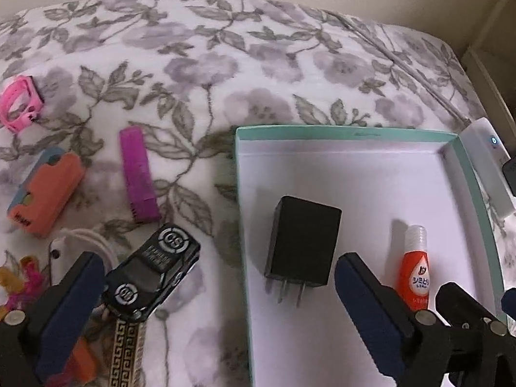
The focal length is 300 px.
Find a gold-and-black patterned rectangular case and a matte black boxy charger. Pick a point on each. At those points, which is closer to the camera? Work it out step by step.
Gold-and-black patterned rectangular case: pixel (124, 361), depth ≈ 14.6 cm
Matte black boxy charger: pixel (302, 243), depth ≈ 17.5 cm
Comparison: 14.6 < 17.5
Closer: gold-and-black patterned rectangular case
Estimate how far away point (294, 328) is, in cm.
17.5
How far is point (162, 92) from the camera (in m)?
0.265
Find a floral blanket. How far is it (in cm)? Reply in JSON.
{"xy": [171, 73], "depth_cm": 27.6}
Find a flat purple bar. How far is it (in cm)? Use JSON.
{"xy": [139, 175], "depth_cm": 21.6}
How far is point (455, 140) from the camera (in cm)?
22.9
